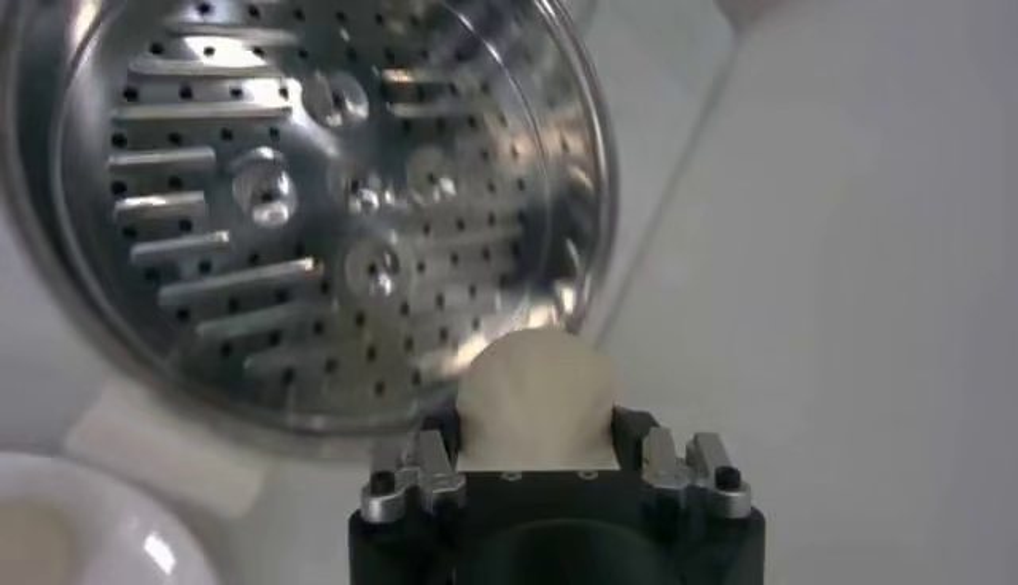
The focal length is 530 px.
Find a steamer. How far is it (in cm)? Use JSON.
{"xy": [304, 191], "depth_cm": 30.7}
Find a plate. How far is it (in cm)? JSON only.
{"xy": [96, 517], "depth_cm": 35.8}
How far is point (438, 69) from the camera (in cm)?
34.8
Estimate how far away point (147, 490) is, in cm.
36.6
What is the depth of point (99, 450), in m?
0.22
